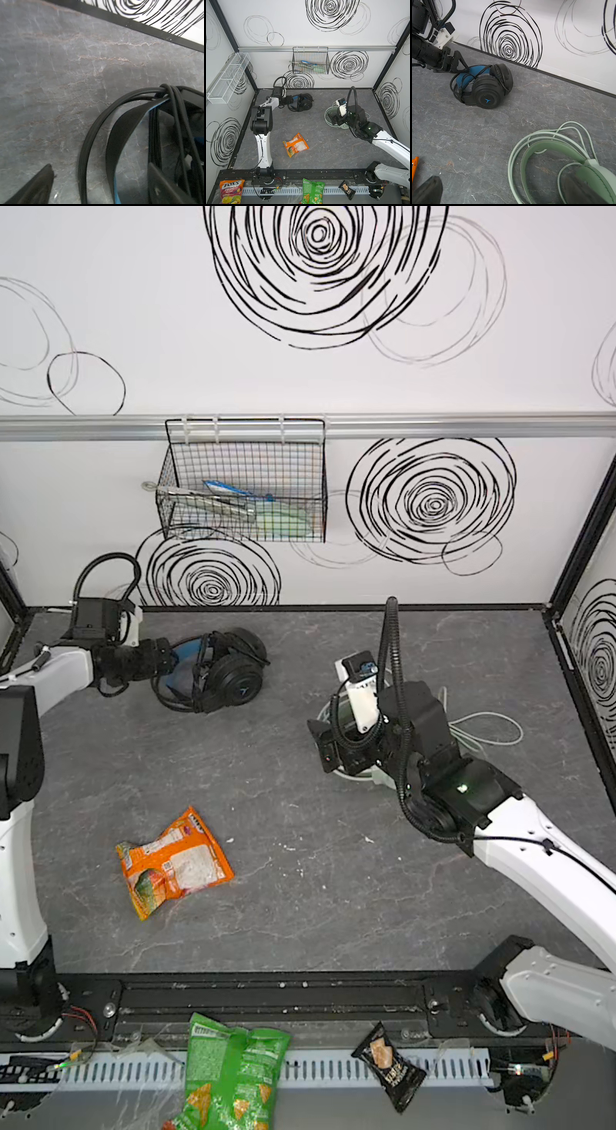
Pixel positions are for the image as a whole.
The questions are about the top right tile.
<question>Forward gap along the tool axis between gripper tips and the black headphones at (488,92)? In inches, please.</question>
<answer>11.2 inches</answer>
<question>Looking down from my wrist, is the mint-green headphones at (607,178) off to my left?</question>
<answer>no</answer>
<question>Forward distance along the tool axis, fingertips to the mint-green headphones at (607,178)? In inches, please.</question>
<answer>3.3 inches</answer>
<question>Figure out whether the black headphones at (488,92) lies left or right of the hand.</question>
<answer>left</answer>
